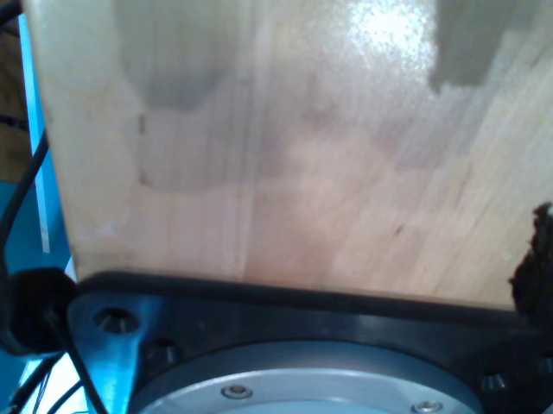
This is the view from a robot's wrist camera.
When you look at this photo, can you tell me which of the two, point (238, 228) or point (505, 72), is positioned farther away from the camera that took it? Farther: point (238, 228)
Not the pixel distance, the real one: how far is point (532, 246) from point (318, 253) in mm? Around 51 millimeters.
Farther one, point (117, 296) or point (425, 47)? Point (117, 296) is further.
